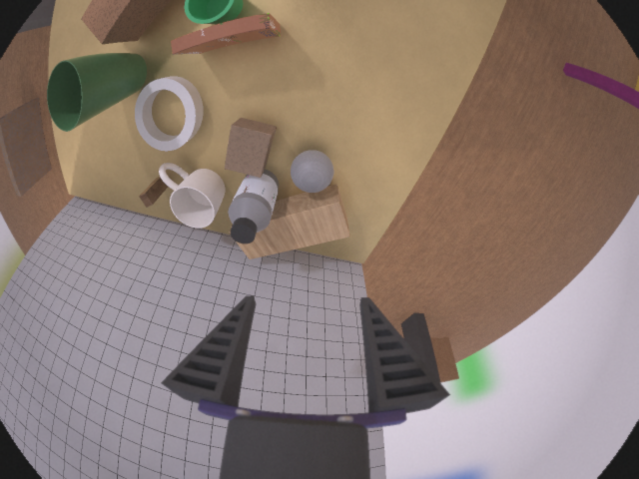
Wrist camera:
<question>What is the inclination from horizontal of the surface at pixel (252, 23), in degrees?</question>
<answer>0 degrees</answer>
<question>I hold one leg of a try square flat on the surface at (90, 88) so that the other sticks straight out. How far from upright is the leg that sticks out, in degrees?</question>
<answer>89 degrees</answer>
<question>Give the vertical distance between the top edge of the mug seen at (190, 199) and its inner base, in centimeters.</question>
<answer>5.2 centimeters</answer>
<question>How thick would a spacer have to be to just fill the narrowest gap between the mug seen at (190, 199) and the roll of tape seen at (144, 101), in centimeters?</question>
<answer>1.8 centimeters</answer>
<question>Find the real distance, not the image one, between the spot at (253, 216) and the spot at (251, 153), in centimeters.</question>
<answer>7.9 centimeters</answer>
